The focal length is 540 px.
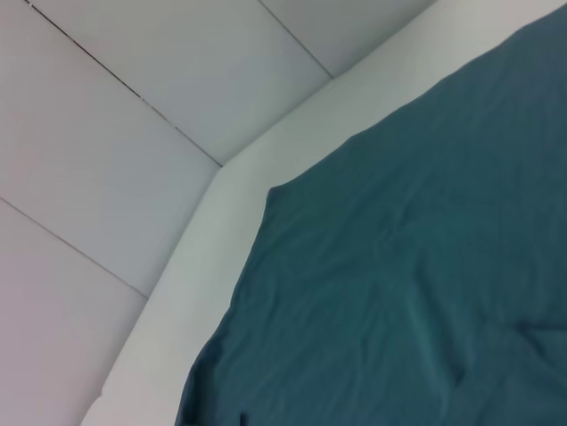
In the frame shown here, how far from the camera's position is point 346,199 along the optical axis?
657 millimetres

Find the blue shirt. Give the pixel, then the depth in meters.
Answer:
(426, 285), 0.439 meters

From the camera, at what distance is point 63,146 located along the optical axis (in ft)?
3.484

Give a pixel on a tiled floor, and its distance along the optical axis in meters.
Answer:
(133, 106), 1.192 meters

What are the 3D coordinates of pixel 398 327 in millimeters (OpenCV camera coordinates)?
(92, 91, 432)

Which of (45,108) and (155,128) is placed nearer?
(45,108)

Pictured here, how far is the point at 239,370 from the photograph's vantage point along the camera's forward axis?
587 mm

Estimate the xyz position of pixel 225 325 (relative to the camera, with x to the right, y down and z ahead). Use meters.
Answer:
(-0.073, 0.143, 0.687)

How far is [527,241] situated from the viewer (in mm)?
387

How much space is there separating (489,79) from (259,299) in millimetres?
361

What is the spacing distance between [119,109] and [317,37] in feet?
1.517

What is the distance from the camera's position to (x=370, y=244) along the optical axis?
54.9 cm

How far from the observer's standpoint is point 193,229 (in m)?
1.131

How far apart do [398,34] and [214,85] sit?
1.301 feet

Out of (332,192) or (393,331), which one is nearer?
(393,331)

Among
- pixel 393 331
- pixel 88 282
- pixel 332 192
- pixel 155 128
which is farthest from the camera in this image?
pixel 155 128

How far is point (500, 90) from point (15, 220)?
31.95 inches

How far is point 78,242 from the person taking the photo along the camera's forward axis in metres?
1.021

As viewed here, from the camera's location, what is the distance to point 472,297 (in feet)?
1.282
